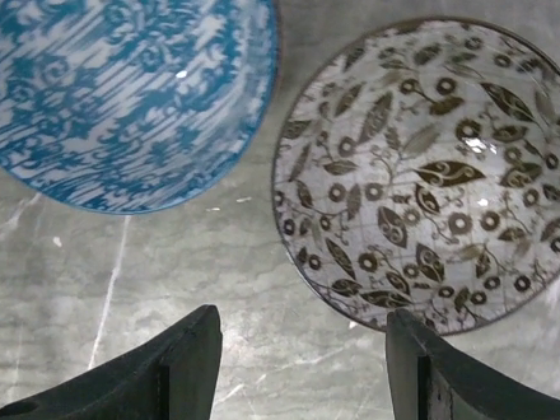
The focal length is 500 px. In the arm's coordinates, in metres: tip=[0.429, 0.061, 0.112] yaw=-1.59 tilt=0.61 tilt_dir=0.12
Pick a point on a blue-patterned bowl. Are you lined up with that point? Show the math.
Blue-patterned bowl: pixel (110, 75)
Where the gripper would land if it went straight down: (327, 258)
Offset right in the image ≈ -0.090 m
Offset up in the image ≈ 0.072 m
Image right, in the arm's axes = (cos(yaw), sin(yaw)) = (cos(-1.59), sin(-1.59)) = (-0.019, -1.000)
Image up, in the arm's axes = (-sin(yaw), cos(yaw)) = (1.000, -0.019)
Move = offset right × image right + offset up × image up = -0.090 × (-0.019, -1.000) + 0.072 × (1.000, -0.019) = (0.074, 0.089) m
New position = tip + move = (0.429, 0.061) + (0.074, 0.089) = (0.503, 0.150) m
Length of the move = √(0.074² + 0.089²) = 0.116 m
Lined up (within 0.02 m)? 0.116 ≥ 0.02, so no
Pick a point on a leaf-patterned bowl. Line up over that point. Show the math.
Leaf-patterned bowl: pixel (434, 171)
Where the gripper would land if it went straight down: (327, 258)
Offset right in the image ≈ 0.045 m
Offset up in the image ≈ 0.033 m
Image right, in the arm's axes = (cos(yaw), sin(yaw)) = (cos(-1.59), sin(-1.59)) = (-0.019, -1.000)
Image up, in the arm's axes = (-sin(yaw), cos(yaw)) = (1.000, -0.019)
Move = offset right × image right + offset up × image up = 0.045 × (-0.019, -1.000) + 0.033 × (1.000, -0.019) = (0.032, -0.046) m
New position = tip + move = (0.429, 0.061) + (0.032, -0.046) = (0.461, 0.015) m
Length of the move = √(0.032² + (-0.046)²) = 0.056 m
Lined up already (within 0.02 m)? 0.056 ≥ 0.02, so no
